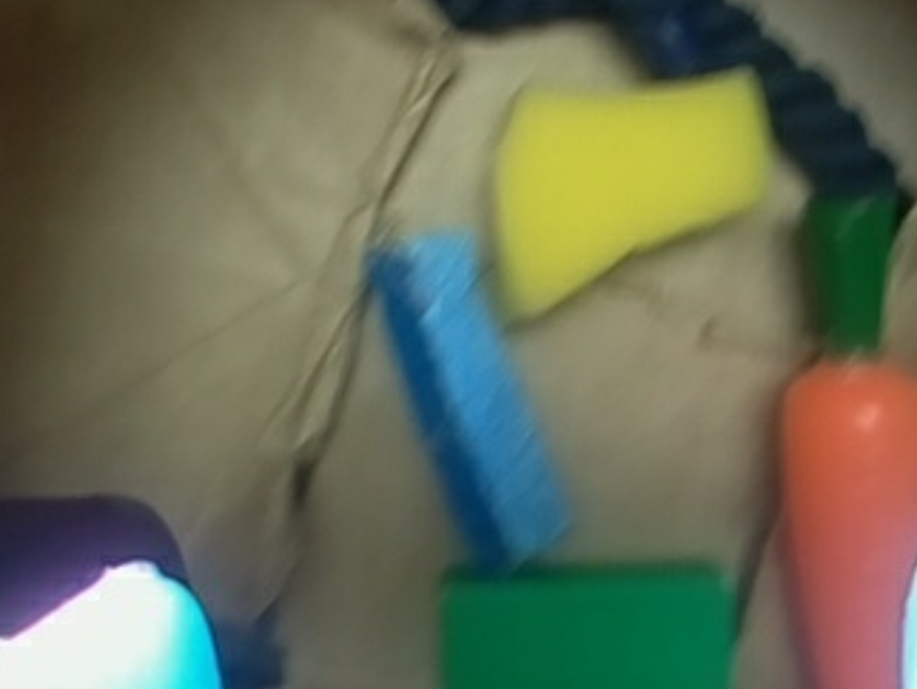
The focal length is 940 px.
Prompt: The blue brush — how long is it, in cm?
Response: 7 centimetres

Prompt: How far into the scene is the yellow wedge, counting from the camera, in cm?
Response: 18 centimetres

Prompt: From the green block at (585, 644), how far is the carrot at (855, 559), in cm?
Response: 6 centimetres

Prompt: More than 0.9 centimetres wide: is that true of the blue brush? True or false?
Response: true

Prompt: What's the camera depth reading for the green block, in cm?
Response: 19 centimetres

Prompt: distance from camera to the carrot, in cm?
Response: 18 centimetres

